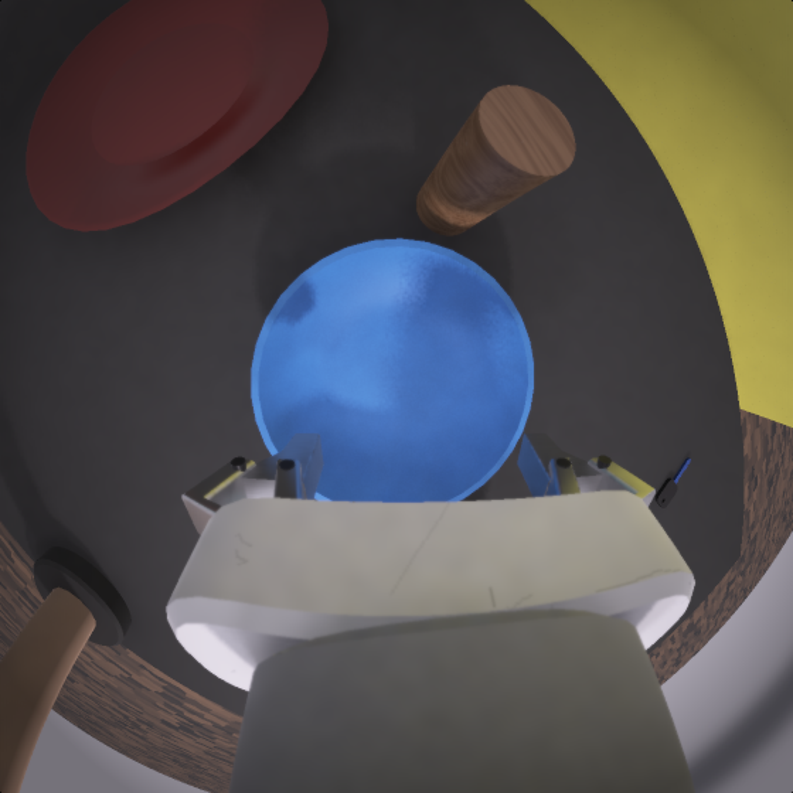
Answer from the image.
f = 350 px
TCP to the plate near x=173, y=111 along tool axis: 6.3 centimeters.
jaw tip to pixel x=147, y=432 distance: 14.0 centimeters.
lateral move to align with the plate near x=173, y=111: 12.0 centimeters to the left.
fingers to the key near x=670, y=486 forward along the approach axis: 5.7 centimeters.
